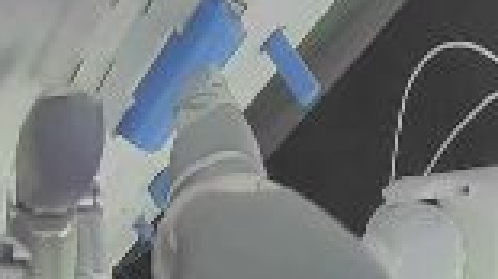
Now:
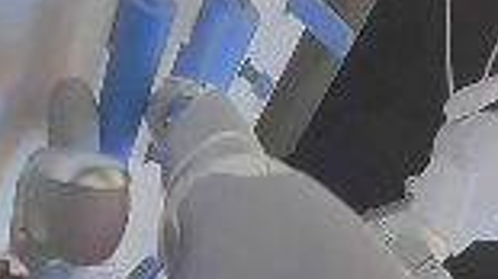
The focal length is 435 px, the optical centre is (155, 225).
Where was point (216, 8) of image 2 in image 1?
[212, 11]
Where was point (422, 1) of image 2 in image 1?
[380, 90]
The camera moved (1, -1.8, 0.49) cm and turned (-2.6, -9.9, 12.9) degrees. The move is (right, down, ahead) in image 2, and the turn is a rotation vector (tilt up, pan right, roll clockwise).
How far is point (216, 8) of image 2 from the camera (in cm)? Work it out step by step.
Same point in image 1: (212, 11)
Lens distortion: too large to triangulate
Estimated depth ≈ 14.6 cm
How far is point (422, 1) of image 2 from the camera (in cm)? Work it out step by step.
Same point in image 1: (380, 90)
Lens distortion: too large to triangulate
Estimated depth ≈ 54.7 cm
